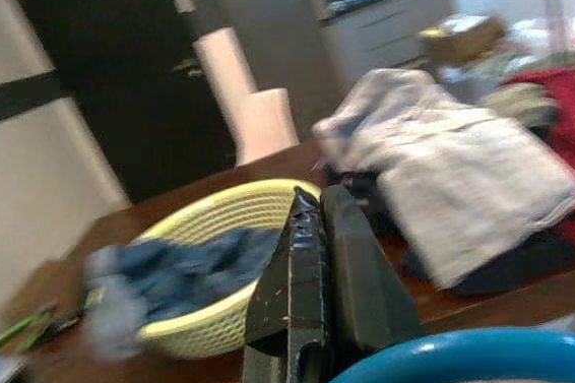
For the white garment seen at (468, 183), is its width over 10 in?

no

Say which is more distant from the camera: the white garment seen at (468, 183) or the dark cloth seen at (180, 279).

The dark cloth is further.

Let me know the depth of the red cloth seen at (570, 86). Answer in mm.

Depth: 399 mm.

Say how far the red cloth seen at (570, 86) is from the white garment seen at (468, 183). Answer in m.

Around 0.153 m, point to point.

